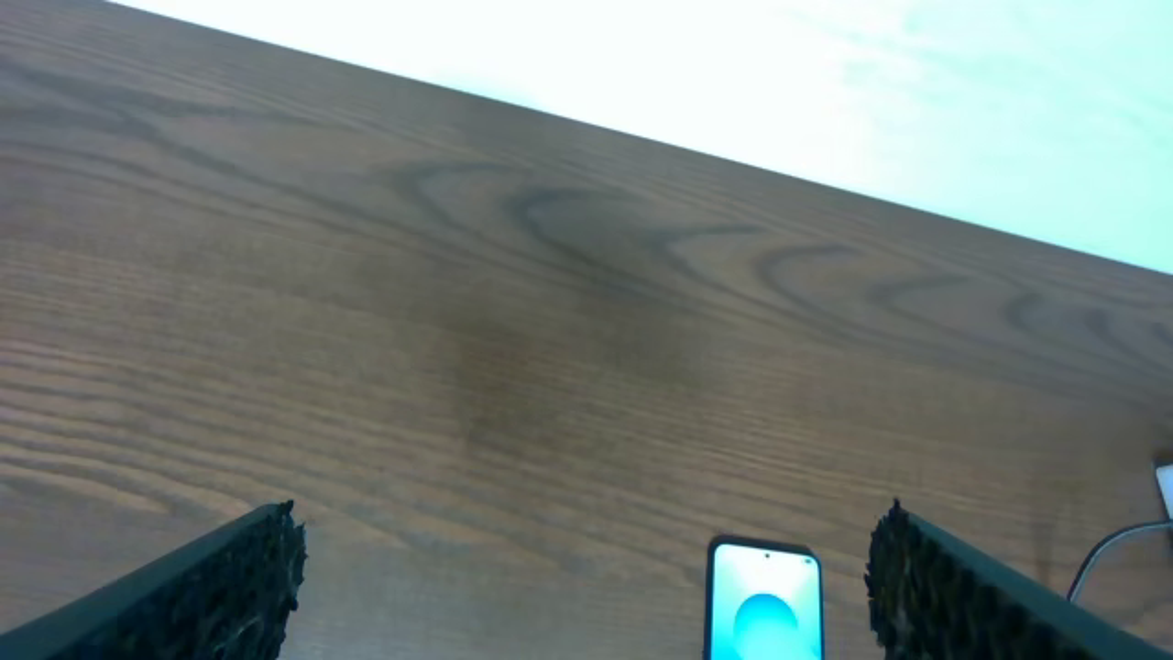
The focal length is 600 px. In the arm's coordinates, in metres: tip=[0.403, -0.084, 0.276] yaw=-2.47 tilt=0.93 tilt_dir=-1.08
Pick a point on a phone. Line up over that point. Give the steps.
Phone: pixel (763, 593)
Going straight down, the gripper lands at: (470, 595)
Error right in the image ≈ 0.181 m
Error up in the image ≈ 0.004 m
Image right, in the arm's axes = (cos(yaw), sin(yaw)) = (cos(-2.47), sin(-2.47)) = (-0.783, -0.622)
Image up, in the arm's axes = (-sin(yaw), cos(yaw)) = (0.622, -0.783)
Move = error right × image right + error up × image up = 0.181 × (-0.783, -0.622) + 0.004 × (0.622, -0.783) = (-0.139, -0.116) m
Goal = tip + move = (0.403, -0.084) + (-0.139, -0.116) = (0.264, -0.200) m
Distance to move = √((-0.139)² + (-0.116)²) = 0.181 m
Lined up before the move (within 0.02 m)? 0.181 ≥ 0.02, so no
